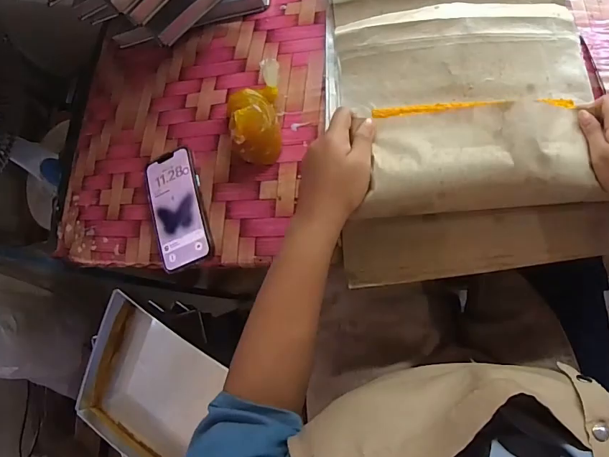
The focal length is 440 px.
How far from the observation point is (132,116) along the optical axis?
0.60 m

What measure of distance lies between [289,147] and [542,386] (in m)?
0.37

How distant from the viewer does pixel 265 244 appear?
0.50 meters

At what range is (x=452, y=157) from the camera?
0.39 m

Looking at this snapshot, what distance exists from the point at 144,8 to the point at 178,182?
0.23m

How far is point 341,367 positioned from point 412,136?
0.28m

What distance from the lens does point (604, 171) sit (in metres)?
0.34

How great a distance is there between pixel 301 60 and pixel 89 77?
1.268 ft

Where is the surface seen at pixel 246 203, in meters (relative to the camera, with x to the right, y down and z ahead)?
(-0.069, -0.029, 0.517)

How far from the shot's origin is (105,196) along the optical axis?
1.917 ft

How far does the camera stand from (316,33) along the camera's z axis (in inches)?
21.09

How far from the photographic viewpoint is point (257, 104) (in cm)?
48.3

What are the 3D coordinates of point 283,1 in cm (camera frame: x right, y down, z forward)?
(-4.4, -31.5, 56.5)

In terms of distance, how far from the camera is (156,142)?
57.2 centimetres

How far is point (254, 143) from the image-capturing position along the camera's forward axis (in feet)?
1.60

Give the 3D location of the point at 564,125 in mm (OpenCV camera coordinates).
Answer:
(251, -101, 368)
